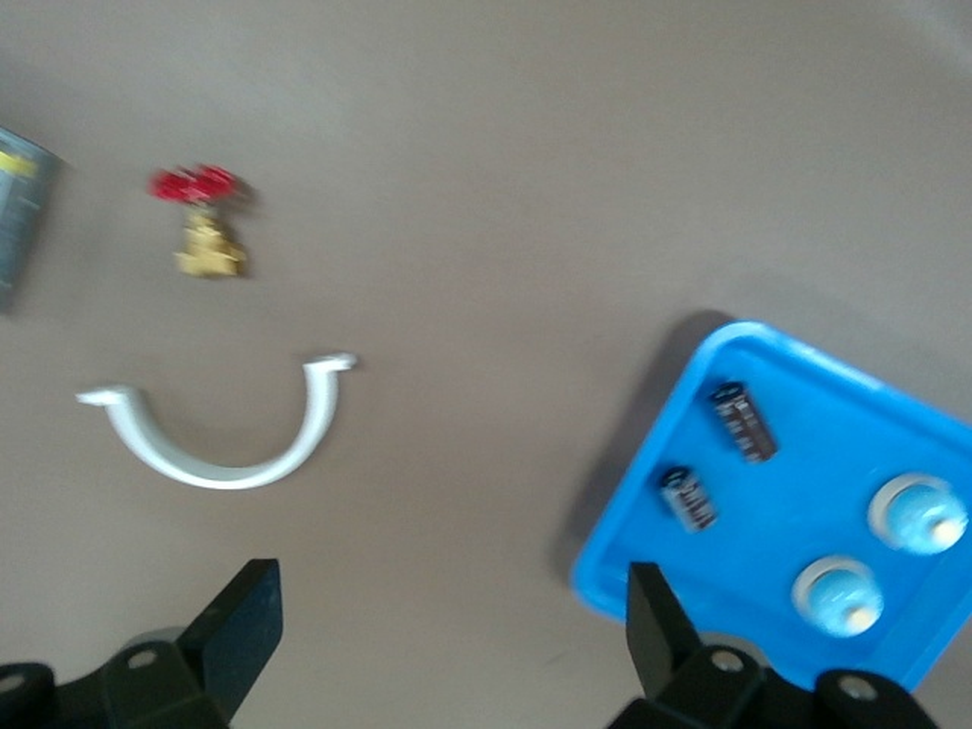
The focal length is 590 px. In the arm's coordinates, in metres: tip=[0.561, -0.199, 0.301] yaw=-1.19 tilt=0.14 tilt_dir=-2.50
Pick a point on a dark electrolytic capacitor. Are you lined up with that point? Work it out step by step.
Dark electrolytic capacitor: pixel (737, 410)
Where the gripper would land: (463, 365)
Error right in the picture ≈ 0.206 m
Error up in the picture ≈ -0.033 m
Picture right, in the arm's axes = (cos(yaw), sin(yaw)) = (cos(-1.19), sin(-1.19)) = (0.372, -0.928)
Picture up, in the arm's axes = (-sin(yaw), cos(yaw)) = (0.928, 0.372)
Move = error right · picture right + error up · picture up = 0.206 · (0.372, -0.928) + (-0.033) · (0.928, 0.372) = (0.046, -0.203) m
Target = tip + move = (0.561, -0.199) + (0.046, -0.203) = (0.607, -0.402) m
Distance to move = √(0.046² + (-0.203)²) = 0.208 m
Lined up (within 0.02 m)? 0.208 ≥ 0.02, so no
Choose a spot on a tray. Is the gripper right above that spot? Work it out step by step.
Tray: pixel (848, 433)
Where the gripper would land: (463, 365)
Error right in the picture ≈ 0.314 m
Error up in the picture ≈ -0.064 m
Picture right, in the arm's axes = (cos(yaw), sin(yaw)) = (cos(-1.19), sin(-1.19)) = (0.372, -0.928)
Picture up, in the arm's axes = (-sin(yaw), cos(yaw)) = (0.928, 0.372)
Move = error right · picture right + error up · picture up = 0.314 · (0.372, -0.928) + (-0.064) · (0.928, 0.372) = (0.057, -0.315) m
Target = tip + move = (0.561, -0.199) + (0.057, -0.315) = (0.618, -0.514) m
Distance to move = √(0.057² + (-0.315)²) = 0.320 m
Lined up (within 0.02 m)? 0.320 ≥ 0.02, so no
